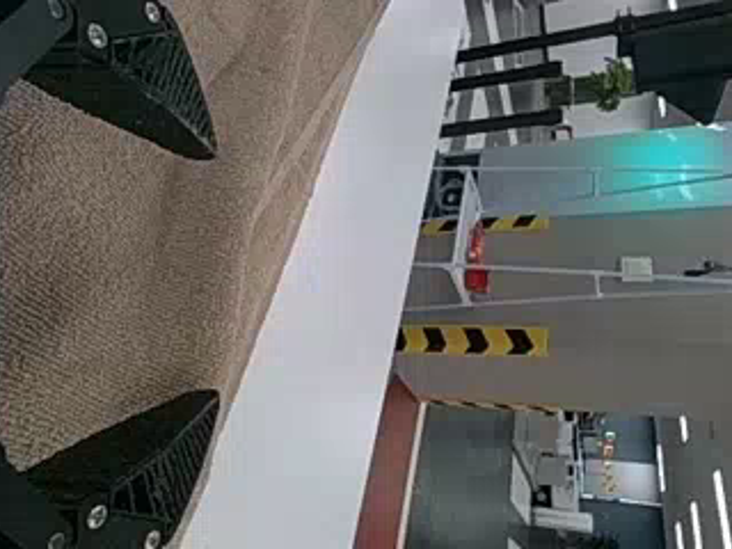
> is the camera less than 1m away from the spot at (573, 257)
no
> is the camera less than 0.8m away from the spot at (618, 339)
no
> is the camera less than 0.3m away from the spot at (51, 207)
yes
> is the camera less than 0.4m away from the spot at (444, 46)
no
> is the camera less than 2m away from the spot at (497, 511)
no
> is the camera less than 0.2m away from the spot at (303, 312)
no
